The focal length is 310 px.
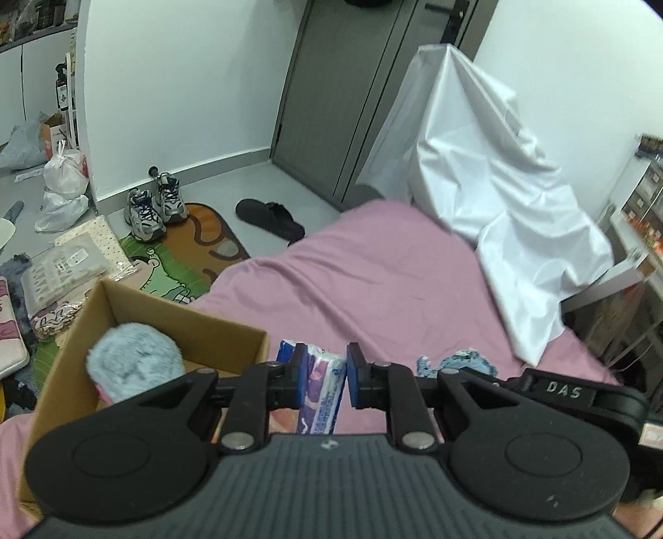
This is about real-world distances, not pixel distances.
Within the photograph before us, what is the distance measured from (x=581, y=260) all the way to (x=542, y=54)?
0.623 metres

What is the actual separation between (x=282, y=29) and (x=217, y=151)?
0.611 metres

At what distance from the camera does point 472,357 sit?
20.7 centimetres

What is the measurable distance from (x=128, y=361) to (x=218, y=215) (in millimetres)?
986

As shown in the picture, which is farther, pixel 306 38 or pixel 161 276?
pixel 306 38

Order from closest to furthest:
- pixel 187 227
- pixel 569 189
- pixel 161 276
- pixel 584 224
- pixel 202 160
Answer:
1. pixel 584 224
2. pixel 569 189
3. pixel 161 276
4. pixel 187 227
5. pixel 202 160

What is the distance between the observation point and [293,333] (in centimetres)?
32.6

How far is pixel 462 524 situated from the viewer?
35 millimetres

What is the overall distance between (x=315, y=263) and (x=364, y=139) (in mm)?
891

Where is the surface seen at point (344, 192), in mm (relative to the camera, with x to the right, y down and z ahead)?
(68, -360, 1290)

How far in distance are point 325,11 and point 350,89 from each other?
15.36 inches

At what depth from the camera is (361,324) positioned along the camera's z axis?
0.357m

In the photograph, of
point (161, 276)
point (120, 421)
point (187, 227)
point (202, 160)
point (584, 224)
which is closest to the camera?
point (120, 421)

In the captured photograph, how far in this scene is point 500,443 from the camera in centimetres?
5.3

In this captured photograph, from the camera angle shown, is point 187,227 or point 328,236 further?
point 187,227

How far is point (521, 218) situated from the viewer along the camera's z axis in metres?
0.544

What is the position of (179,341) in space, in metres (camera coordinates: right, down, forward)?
(-0.127, 0.055, 0.238)

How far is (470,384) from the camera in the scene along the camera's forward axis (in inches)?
3.35

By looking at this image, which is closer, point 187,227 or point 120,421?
point 120,421

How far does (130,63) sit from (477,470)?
3.764 ft

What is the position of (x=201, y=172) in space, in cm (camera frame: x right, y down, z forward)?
(-54.8, -45.0, 120.3)

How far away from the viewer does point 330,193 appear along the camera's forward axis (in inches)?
52.63

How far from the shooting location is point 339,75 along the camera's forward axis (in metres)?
1.036
